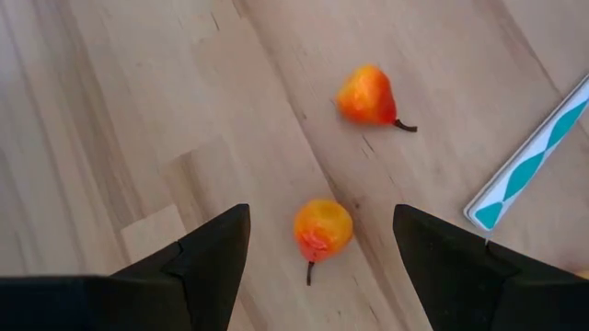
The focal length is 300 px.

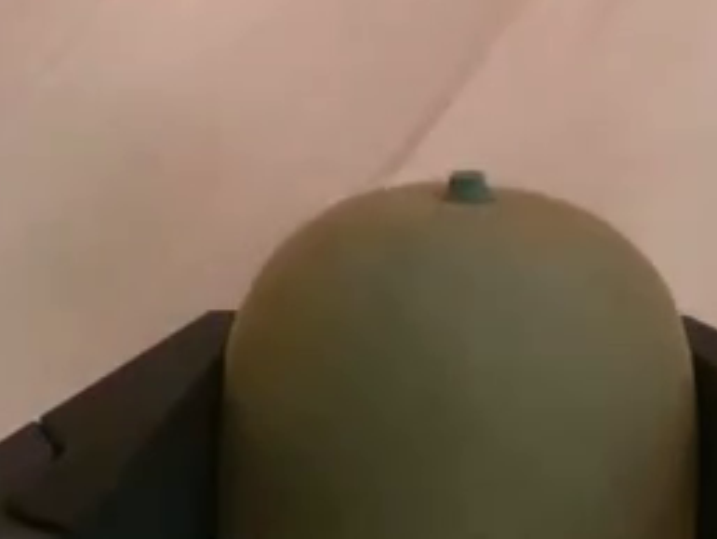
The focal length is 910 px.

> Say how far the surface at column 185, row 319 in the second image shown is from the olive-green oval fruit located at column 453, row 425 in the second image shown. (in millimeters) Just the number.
87
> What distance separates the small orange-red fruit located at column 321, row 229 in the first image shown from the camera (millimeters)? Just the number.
149
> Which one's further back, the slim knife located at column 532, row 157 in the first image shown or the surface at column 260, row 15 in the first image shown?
surface at column 260, row 15 in the first image shown
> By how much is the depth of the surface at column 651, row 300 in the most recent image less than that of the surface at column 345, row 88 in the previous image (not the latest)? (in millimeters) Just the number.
68
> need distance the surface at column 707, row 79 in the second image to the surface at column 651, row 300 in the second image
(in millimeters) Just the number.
113
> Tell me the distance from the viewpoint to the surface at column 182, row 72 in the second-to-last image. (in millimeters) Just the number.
193
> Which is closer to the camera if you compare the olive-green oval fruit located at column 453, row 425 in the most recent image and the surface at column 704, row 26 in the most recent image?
olive-green oval fruit located at column 453, row 425 in the most recent image
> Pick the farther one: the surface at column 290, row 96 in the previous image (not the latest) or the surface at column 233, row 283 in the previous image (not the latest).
surface at column 290, row 96 in the previous image (not the latest)
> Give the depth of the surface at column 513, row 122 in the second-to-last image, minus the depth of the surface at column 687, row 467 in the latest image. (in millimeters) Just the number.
73
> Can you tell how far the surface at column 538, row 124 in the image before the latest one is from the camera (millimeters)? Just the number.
162
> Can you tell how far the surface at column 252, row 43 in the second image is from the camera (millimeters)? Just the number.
154
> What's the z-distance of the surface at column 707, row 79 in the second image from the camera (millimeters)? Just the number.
186
